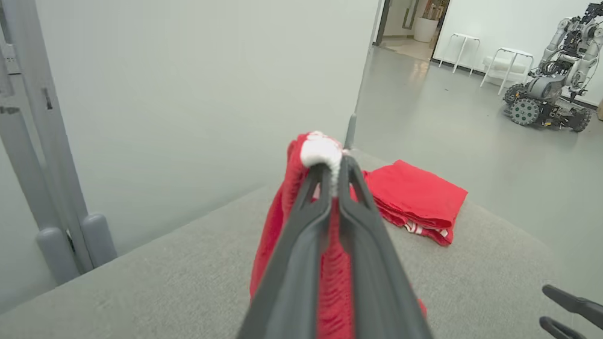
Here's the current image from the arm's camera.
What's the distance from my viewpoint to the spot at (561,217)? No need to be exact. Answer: 133 cm
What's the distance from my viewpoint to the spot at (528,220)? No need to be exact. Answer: 129 cm
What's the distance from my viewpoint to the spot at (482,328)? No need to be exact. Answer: 35 cm
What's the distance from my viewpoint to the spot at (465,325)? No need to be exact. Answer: 35 cm
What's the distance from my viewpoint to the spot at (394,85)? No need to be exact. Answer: 266 cm
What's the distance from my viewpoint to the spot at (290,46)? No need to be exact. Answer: 79 cm
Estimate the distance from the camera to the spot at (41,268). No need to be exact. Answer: 61 cm
